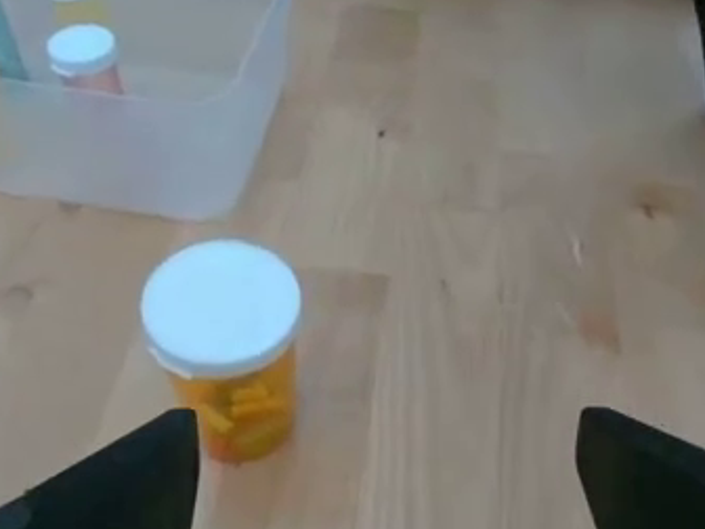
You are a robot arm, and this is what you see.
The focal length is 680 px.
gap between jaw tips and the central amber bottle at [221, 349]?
Approximately 8.2 centimetres.
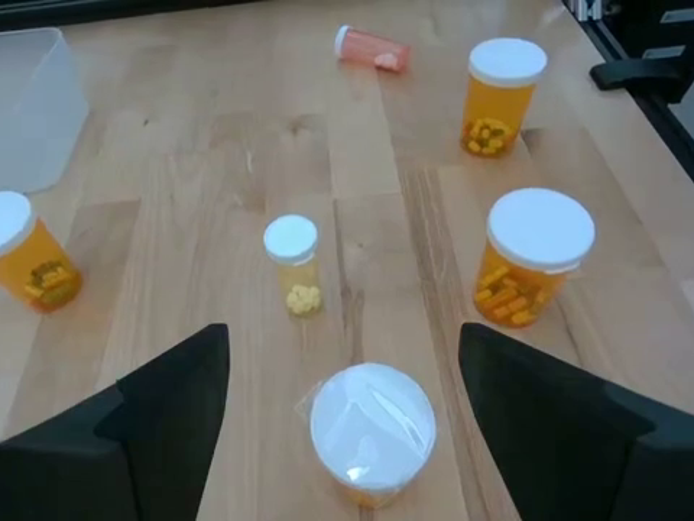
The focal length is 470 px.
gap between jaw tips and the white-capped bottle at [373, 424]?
Approximately 7.0 centimetres.
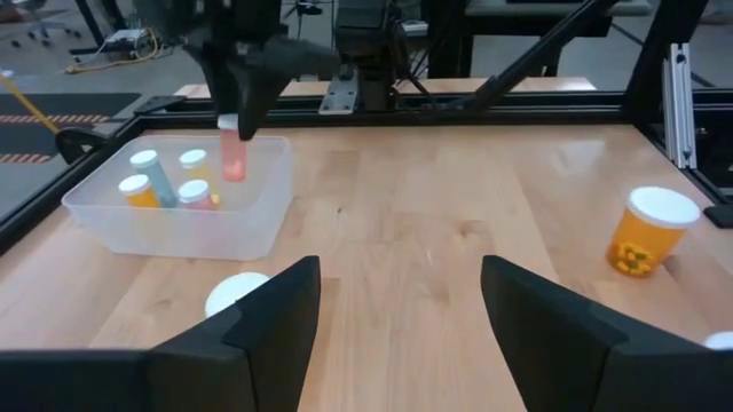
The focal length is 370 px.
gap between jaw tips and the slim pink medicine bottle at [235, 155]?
Approximately 27.9 centimetres.
